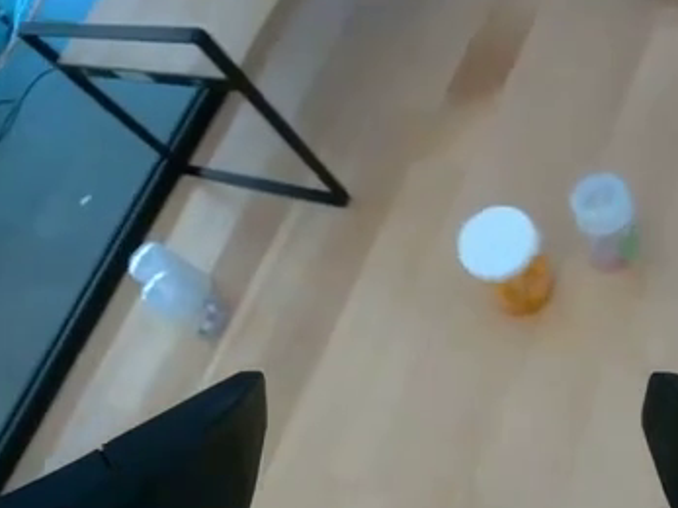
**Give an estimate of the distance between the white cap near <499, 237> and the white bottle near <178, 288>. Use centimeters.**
roughly 25.0 centimeters

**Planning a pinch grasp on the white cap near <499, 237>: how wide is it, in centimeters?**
roughly 4.5 centimeters

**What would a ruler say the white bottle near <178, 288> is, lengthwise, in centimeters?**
roughly 8.5 centimeters

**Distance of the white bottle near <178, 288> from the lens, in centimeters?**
roughly 47.3 centimeters

